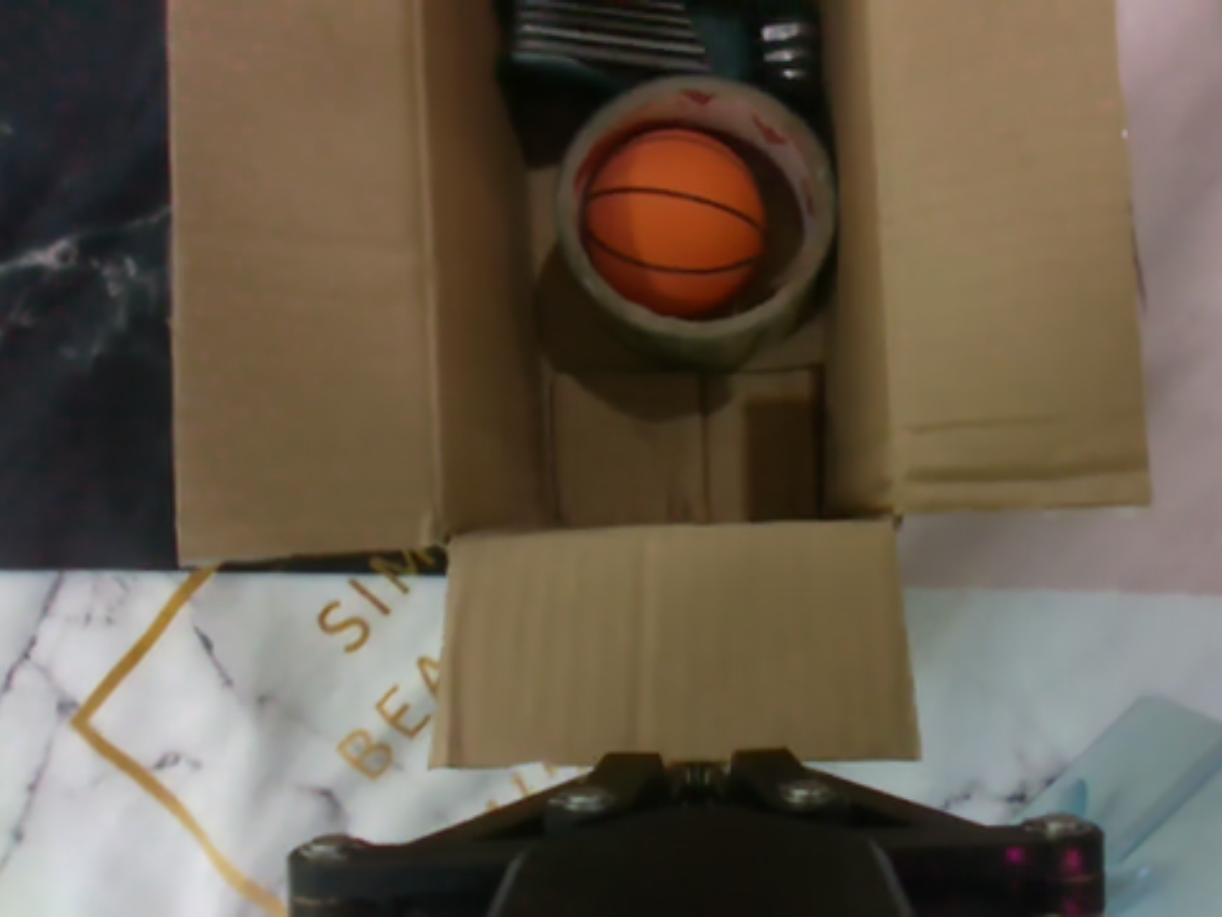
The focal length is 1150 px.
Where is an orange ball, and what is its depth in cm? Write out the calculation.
Position in the image: (673, 194)
Edge pixels: (611, 157), (741, 286)
Apparent size = sqrt((741 - 611)^2 + (286 - 157)^2) = 183 px
Real size: about 5.8 cm
Depth = focal length * real size / apparent size = 1150 * 5.8 / 183 = 36.4 cm
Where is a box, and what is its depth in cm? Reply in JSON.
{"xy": [663, 508], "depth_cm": 40.2}
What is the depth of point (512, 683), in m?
0.261
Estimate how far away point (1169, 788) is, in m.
0.339
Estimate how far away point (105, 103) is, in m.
0.420
